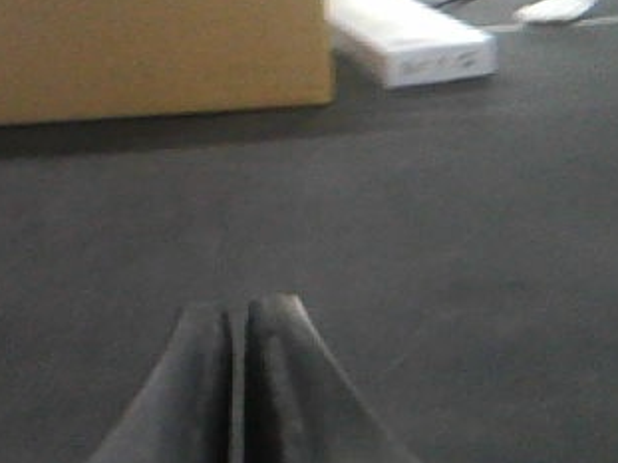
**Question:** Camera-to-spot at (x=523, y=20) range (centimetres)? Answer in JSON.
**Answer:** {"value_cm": 150.9}

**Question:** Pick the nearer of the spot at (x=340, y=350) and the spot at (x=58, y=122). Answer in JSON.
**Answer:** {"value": "spot at (x=340, y=350)"}

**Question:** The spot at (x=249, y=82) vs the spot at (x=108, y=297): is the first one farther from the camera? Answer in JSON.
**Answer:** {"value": true}

